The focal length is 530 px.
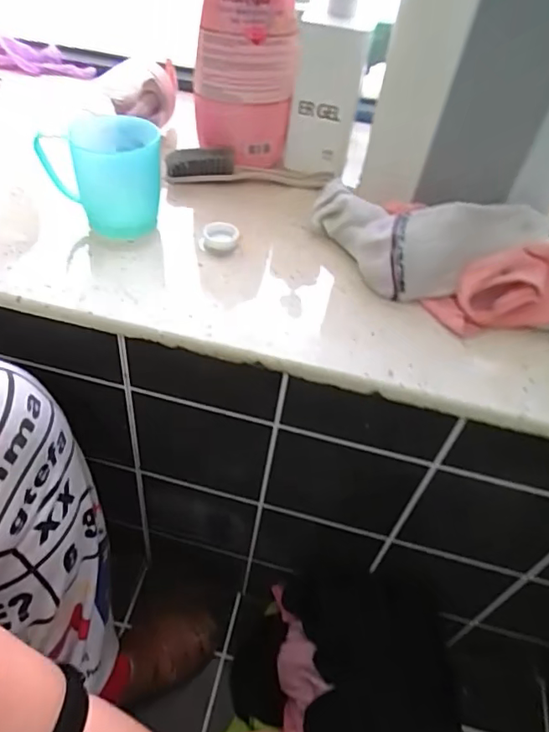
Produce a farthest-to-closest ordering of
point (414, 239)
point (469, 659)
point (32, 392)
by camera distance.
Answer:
point (469, 659), point (414, 239), point (32, 392)

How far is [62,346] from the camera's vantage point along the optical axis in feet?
1.591

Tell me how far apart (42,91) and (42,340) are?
45.5cm

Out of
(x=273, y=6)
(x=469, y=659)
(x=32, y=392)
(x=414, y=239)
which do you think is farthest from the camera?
(x=469, y=659)

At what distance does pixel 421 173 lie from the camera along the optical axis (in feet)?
1.872

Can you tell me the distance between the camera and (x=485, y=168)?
0.537 metres

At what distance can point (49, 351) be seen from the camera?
496 mm

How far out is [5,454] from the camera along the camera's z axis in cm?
39.1

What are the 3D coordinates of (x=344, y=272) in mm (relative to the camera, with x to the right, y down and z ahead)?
(71, -95, 548)

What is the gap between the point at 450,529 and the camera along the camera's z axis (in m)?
0.548

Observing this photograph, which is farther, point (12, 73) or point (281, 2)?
point (12, 73)

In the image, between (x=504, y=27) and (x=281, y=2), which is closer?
(x=504, y=27)

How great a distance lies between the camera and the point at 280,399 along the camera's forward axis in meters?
0.473

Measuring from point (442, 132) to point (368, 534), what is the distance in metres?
0.423

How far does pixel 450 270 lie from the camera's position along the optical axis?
1.607 ft

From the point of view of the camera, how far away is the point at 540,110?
492 mm

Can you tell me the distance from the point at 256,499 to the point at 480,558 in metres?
0.247

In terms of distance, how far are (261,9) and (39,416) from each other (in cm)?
44.9

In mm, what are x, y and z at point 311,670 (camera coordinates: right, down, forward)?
(42, 352, 613)

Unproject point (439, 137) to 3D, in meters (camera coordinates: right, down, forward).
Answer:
(0.161, -0.224, 0.532)

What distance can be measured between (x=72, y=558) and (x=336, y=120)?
53.4 cm

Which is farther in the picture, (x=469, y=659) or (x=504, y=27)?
(x=469, y=659)

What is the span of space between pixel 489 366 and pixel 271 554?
374 millimetres
